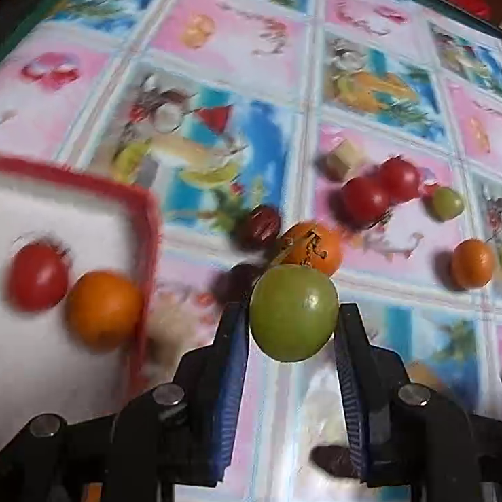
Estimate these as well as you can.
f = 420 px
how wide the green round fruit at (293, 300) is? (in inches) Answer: 0.9 inches
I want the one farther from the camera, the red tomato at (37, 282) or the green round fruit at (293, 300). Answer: The red tomato
